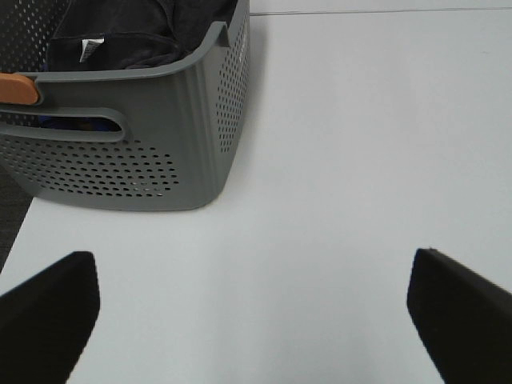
When listing objects in order starting from the image's right edge, does the orange handle grip come after or before the gripper? after
Rotate the picture 90 degrees clockwise: which edge, top or bottom, is the orange handle grip now closer to? top
